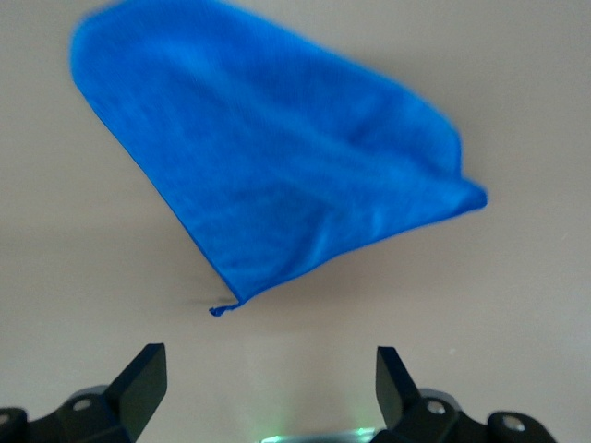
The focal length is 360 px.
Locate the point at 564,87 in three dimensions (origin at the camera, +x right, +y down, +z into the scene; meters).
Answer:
(0.236, -0.120, 0.313)

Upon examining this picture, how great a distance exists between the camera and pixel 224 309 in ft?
1.356

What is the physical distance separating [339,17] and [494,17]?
125 mm

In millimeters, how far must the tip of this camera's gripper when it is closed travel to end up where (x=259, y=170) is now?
203

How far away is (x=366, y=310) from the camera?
428 mm

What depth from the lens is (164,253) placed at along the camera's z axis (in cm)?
37.4

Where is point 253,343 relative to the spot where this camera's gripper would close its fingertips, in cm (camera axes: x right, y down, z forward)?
(-4.4, 9.1, 28.0)

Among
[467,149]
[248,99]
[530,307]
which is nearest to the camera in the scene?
[248,99]

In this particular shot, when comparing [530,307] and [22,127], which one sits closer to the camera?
[22,127]

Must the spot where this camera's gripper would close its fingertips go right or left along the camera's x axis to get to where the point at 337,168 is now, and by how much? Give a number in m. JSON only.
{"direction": "right", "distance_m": 0.048}

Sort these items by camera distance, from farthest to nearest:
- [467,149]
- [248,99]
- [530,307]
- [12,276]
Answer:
[530,307]
[12,276]
[467,149]
[248,99]

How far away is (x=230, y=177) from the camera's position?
0.336m

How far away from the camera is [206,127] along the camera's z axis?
312 millimetres

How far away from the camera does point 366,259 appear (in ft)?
1.286

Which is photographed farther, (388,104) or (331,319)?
(331,319)

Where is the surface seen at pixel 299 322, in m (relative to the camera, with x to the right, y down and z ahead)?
(0.002, 0.120, 0.431)

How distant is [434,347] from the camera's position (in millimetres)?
465

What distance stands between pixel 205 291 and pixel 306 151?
0.638 ft

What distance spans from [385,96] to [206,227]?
0.209 metres

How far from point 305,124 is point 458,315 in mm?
305

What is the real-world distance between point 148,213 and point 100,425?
28.0 cm

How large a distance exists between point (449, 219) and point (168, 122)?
11.38 inches

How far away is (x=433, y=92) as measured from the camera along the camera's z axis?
309mm

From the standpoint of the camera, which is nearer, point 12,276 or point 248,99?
point 248,99

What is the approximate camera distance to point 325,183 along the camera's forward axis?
34.3cm

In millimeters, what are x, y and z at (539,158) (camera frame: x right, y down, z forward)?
(235, -63, 344)

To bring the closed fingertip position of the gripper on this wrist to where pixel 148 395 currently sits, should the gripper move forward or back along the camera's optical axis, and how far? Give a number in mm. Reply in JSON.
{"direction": "back", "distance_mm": 32}
